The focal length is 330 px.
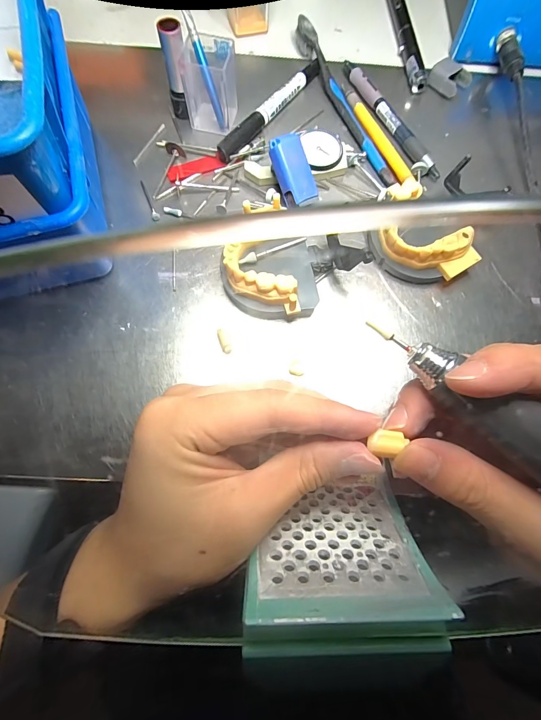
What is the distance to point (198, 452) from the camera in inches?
4.85

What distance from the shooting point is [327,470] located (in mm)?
133

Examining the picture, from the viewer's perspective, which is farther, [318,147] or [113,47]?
[113,47]

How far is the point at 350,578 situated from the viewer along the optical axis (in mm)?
131

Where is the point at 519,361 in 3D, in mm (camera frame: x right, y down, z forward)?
(82, 0, 108)

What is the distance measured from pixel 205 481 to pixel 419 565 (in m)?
0.094

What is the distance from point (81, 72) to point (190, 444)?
35.1 centimetres

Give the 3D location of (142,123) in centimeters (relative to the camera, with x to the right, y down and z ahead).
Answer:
(-10.5, -19.4, 27.5)

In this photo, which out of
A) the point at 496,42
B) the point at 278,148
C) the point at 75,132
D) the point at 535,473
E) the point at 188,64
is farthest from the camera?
the point at 496,42

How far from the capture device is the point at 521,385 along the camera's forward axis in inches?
4.22

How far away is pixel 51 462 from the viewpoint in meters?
0.195

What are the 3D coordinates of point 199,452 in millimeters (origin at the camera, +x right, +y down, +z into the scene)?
(-26, 34, 124)

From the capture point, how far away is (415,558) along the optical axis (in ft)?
0.455

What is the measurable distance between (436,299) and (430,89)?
212mm

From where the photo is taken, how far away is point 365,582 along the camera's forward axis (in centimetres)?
12.9

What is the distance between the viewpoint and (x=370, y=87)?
0.913ft

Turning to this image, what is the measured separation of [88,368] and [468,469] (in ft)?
0.683

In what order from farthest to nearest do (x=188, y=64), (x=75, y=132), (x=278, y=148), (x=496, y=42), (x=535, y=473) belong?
(x=496, y=42), (x=188, y=64), (x=278, y=148), (x=75, y=132), (x=535, y=473)

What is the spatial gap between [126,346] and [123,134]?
7.23 inches

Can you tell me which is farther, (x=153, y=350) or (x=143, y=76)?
(x=143, y=76)

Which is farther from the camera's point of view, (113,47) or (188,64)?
(113,47)

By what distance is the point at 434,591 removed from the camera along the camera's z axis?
0.409 feet
